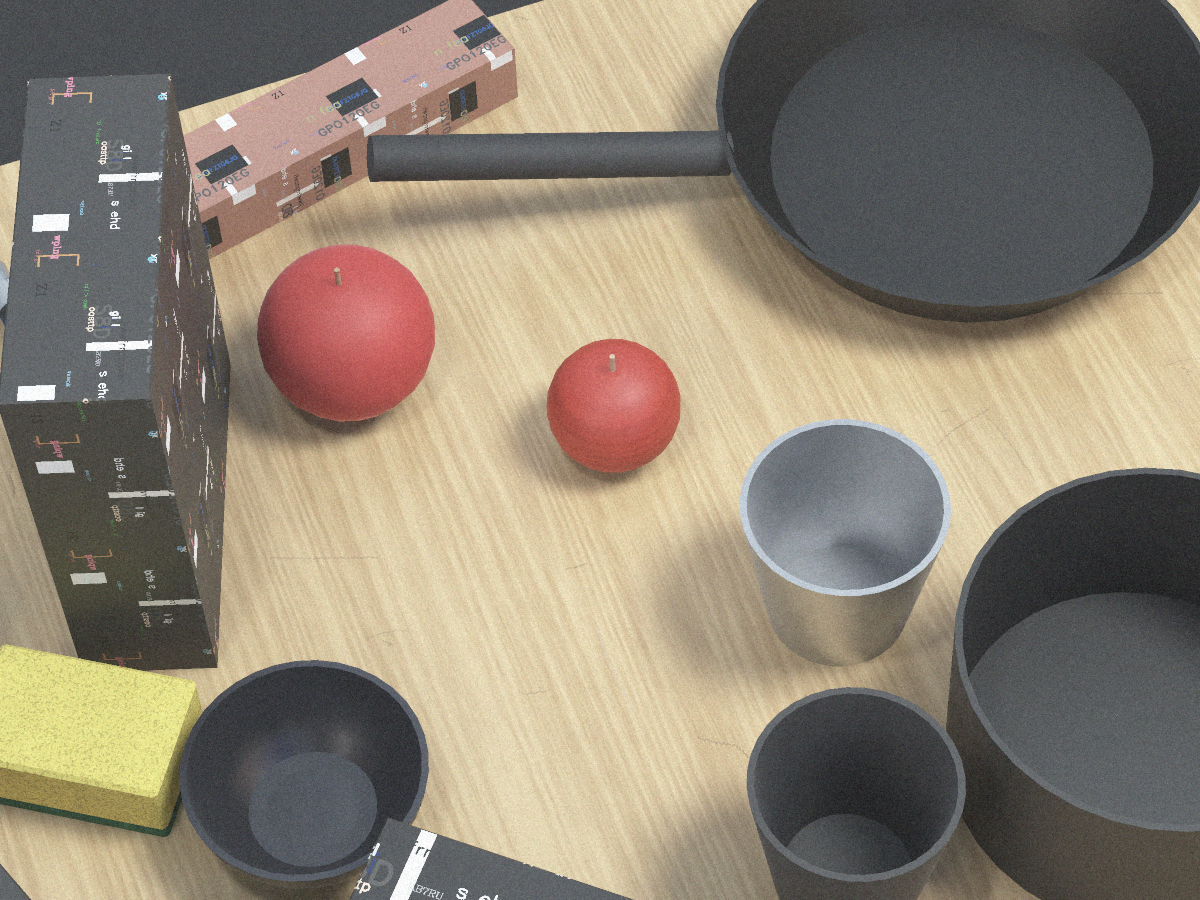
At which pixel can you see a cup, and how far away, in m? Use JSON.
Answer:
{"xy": [843, 535], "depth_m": 1.386}

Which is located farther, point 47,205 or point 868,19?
point 868,19

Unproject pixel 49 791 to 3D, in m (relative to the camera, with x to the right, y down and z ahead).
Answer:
(-0.232, 0.144, 1.310)

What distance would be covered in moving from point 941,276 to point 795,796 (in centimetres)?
30.1

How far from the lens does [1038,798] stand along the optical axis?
1230 mm

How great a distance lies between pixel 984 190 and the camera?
4.933 ft

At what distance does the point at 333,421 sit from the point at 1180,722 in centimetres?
40.9

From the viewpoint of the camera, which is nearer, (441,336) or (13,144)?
(441,336)

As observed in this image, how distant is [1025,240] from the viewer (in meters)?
1.486

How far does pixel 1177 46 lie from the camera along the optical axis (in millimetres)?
1508

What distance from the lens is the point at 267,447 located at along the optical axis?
1.434m

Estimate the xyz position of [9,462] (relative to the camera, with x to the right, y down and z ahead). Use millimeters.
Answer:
(-272, 6, 1432)

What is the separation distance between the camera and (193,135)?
4.888ft

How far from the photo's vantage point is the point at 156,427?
121.3cm

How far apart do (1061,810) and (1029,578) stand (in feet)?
0.475

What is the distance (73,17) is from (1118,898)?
1.387 meters

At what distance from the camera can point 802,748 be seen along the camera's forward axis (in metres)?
1.275

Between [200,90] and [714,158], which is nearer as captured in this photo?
[714,158]
